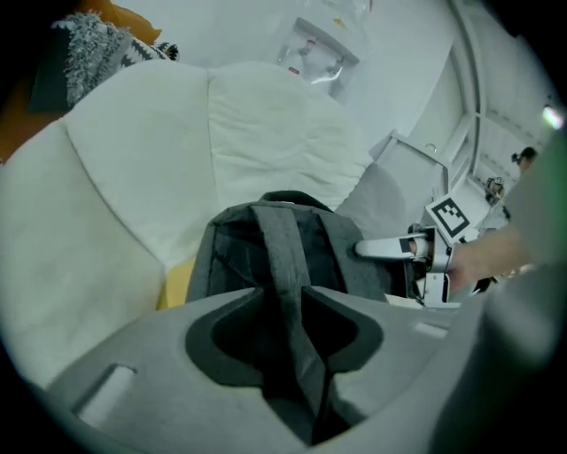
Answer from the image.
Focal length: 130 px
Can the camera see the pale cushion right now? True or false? true
